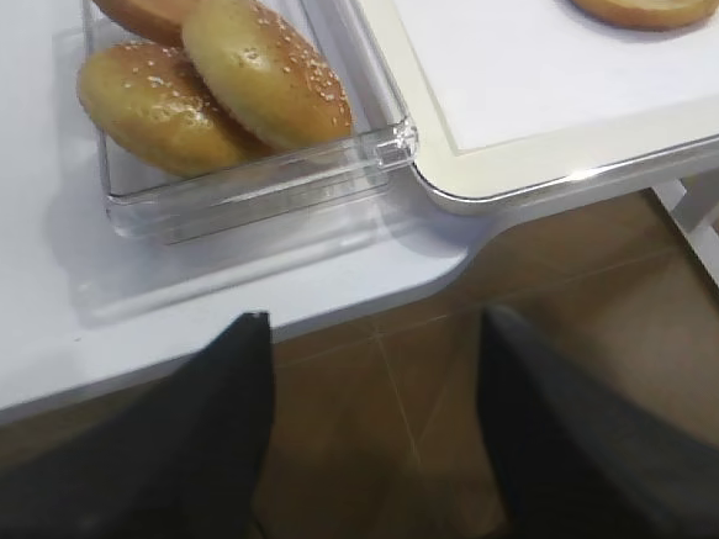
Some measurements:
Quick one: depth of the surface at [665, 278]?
45.9 inches
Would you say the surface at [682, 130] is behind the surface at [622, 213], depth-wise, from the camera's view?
nope
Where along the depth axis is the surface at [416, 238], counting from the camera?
11.6 inches
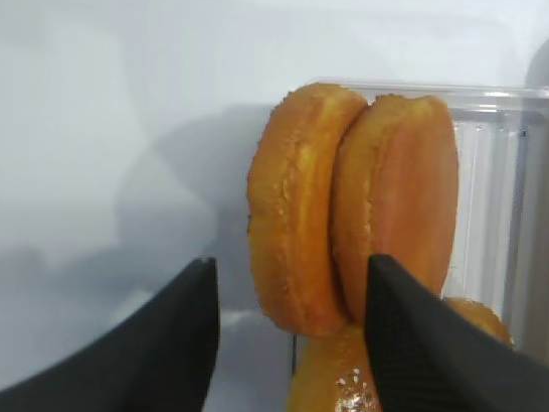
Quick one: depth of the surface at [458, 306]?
8.1 inches
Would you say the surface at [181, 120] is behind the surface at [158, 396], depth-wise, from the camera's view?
yep
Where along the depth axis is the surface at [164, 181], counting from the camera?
9.4 inches
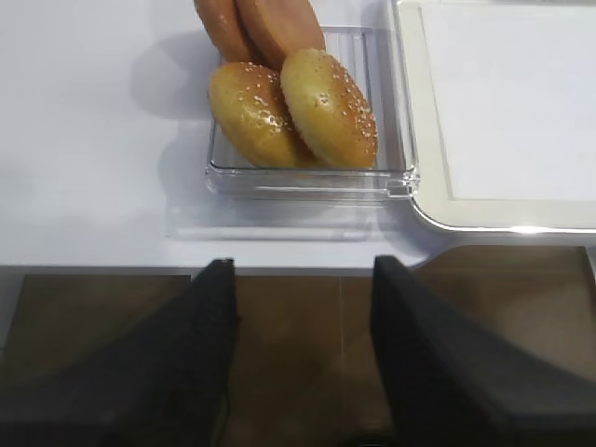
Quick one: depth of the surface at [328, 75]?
11.3 inches
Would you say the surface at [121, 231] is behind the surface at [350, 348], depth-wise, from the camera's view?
nope
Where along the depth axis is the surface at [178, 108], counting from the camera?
14.4 inches
